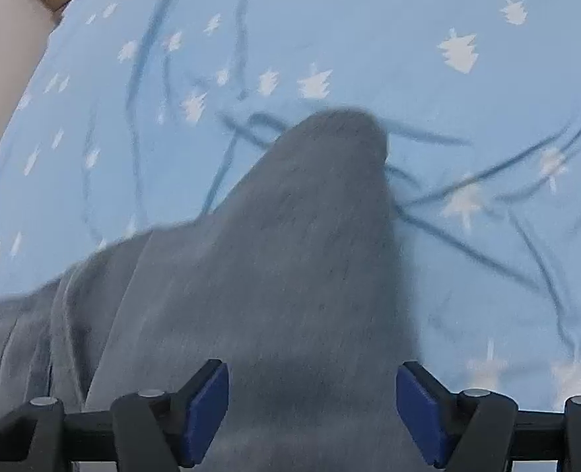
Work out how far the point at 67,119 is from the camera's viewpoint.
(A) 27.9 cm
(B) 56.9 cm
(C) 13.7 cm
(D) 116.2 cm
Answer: B
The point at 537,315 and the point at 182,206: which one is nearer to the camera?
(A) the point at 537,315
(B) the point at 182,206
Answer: A
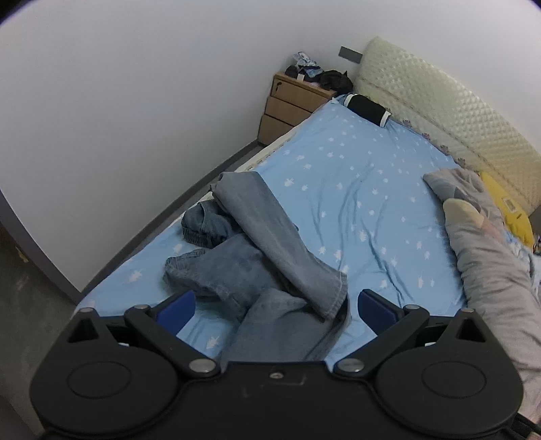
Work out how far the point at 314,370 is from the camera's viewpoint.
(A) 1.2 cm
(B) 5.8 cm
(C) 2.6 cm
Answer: B
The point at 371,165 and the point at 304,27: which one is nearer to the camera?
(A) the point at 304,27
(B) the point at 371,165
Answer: B
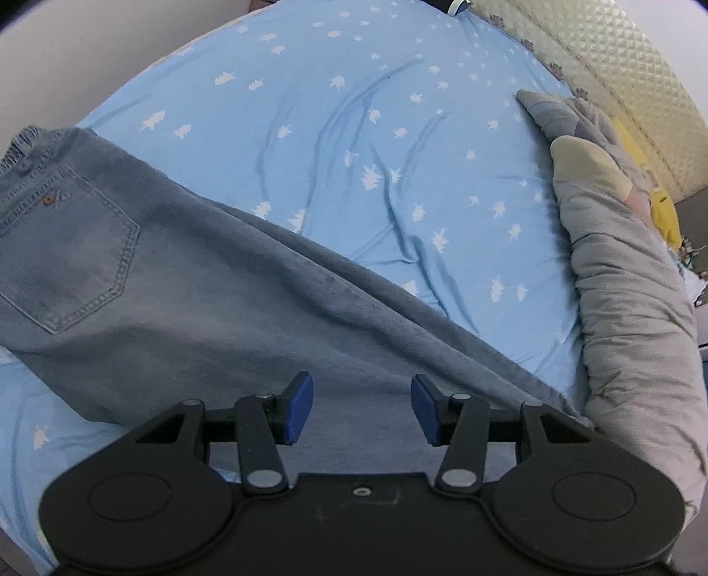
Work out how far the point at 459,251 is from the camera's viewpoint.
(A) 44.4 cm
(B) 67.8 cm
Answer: A
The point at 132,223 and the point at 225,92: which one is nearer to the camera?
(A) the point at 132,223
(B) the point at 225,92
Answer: A
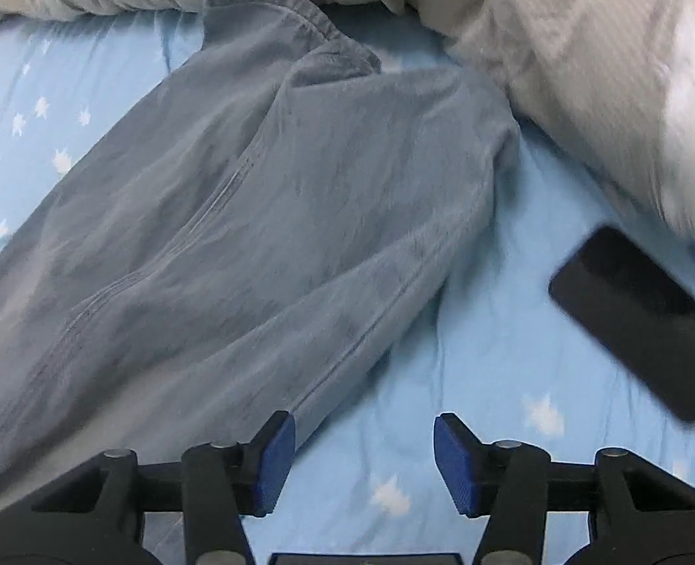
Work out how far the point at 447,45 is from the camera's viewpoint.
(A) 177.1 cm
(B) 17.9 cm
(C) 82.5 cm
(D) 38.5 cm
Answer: D
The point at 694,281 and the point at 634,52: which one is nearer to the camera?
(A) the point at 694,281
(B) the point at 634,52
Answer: B
